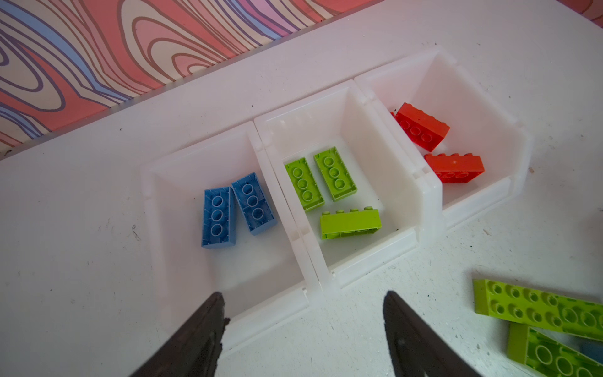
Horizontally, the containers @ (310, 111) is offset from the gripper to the right.
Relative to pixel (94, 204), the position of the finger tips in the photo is lower.
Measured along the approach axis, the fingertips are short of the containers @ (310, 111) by 7 inches.
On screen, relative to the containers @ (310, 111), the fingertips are lower.
